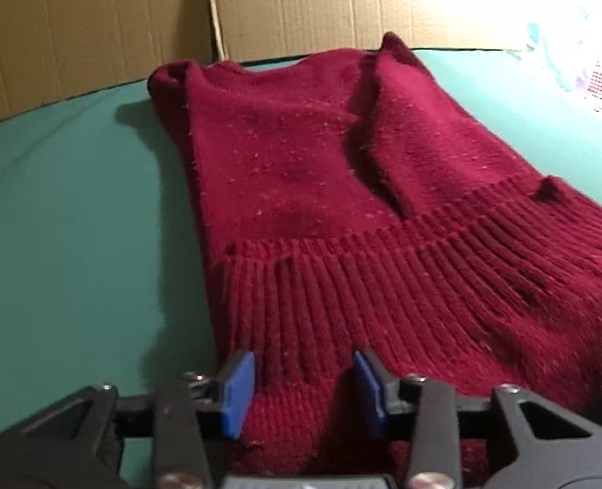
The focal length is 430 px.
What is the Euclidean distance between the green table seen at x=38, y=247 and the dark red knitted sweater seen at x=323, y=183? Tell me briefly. Looks like 194 mm.
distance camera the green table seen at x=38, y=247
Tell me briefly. Approximately 252 mm.
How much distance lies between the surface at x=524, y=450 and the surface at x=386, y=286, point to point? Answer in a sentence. It's about 107 mm.
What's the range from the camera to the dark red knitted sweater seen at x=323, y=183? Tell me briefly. Roughly 255 mm.
